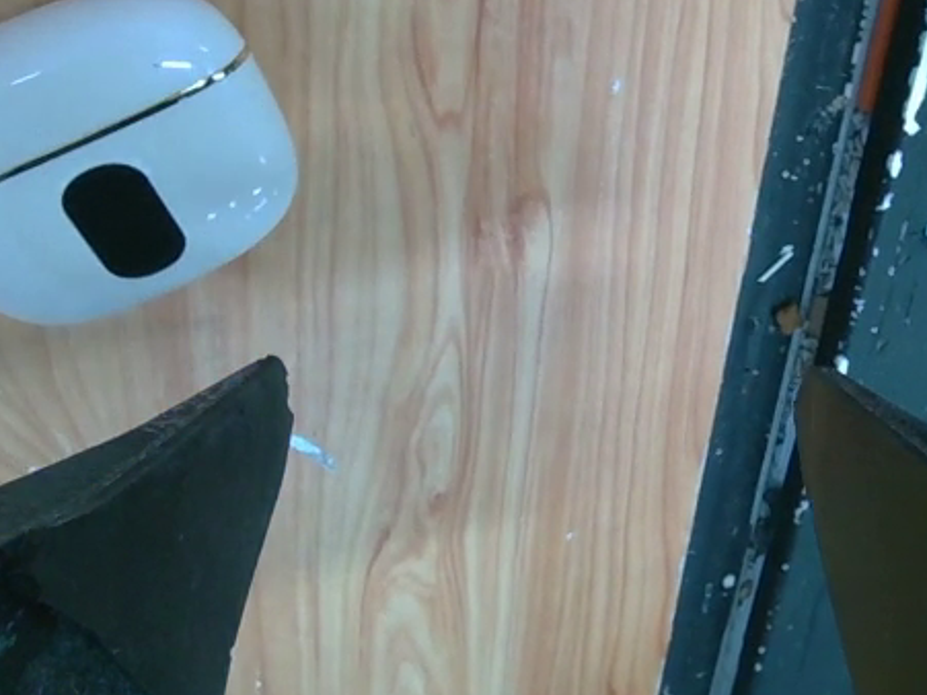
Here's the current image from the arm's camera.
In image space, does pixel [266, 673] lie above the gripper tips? no
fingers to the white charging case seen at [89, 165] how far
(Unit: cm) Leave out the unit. 7.6
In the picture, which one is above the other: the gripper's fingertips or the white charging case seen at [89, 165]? the white charging case seen at [89, 165]
